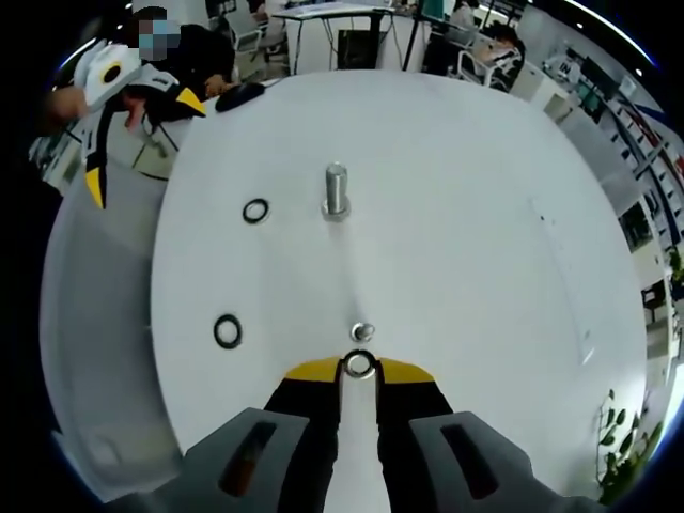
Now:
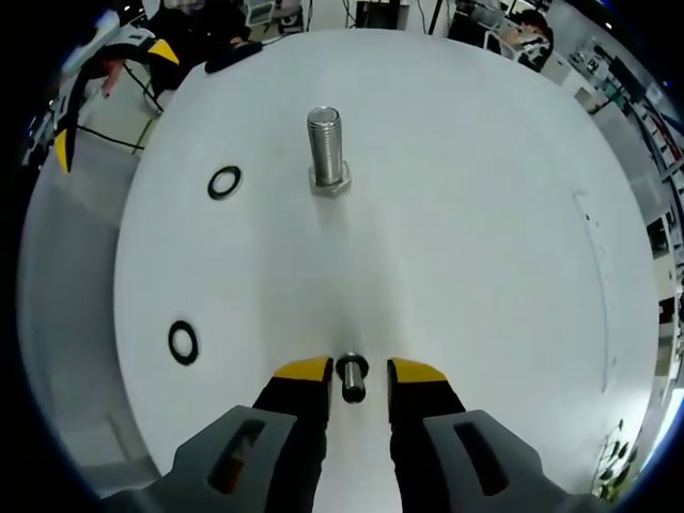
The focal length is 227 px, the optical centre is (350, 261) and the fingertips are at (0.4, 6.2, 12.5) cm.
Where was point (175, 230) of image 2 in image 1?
[215, 247]
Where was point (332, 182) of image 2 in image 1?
[340, 210]
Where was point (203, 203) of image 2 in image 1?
[238, 227]
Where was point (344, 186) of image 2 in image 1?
[348, 212]
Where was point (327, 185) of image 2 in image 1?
[336, 213]
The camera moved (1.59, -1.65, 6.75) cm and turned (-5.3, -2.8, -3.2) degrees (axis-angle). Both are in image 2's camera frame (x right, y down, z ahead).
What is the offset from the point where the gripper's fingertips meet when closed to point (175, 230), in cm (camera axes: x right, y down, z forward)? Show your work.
In image 1: (215, 247)
Lens distortion: too large to triangulate
Depth ≈ 15.5 cm
Right of the camera ≈ -15.3 cm
Down from the camera ≈ -2.7 cm
Offset = (right, down, depth) - fingertips = (-15.3, -2.7, 15.5) - (0.4, 6.2, 12.5) = (-15.7, -8.9, 3.0) cm
Is that point where the fingertips would close? no
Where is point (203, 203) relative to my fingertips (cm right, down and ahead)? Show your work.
In image 1: (238, 227)
Lens distortion: too large to triangulate
Depth ≈ 16.2 cm
Right of the camera ≈ -12.7 cm
Down from the camera ≈ -5.0 cm
Offset = (right, down, depth) - fingertips = (-12.7, -5.0, 16.2) - (0.4, 6.2, 12.5) = (-13.1, -11.2, 3.7) cm
Is that point where the fingertips would close? no
